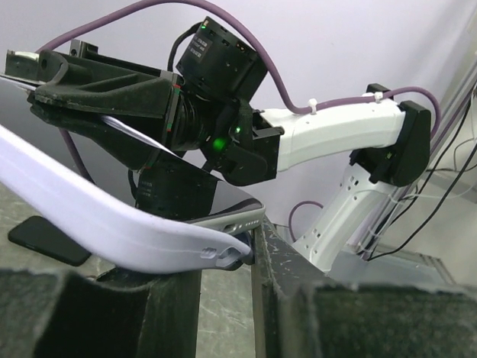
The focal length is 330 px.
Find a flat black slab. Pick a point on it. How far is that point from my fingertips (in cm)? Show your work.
Where the fingertips would meet: pixel (229, 215), depth ≈ 14.9 cm
Flat black slab: pixel (46, 239), depth ≈ 62.0 cm
Forward = object depth - fingertip depth = 62.0 - 14.9 = 47.1 cm
Right of the fingertips ≈ -36.6 cm
Down from the fingertips ≈ 10.1 cm
Total distance = √(forward² + right² + down²) = √(47.1² + (-36.6)² + 10.1²) = 60.5 cm
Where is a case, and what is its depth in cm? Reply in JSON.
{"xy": [59, 198], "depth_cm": 7.1}
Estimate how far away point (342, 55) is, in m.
0.70
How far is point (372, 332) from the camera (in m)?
0.03
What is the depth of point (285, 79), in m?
0.72
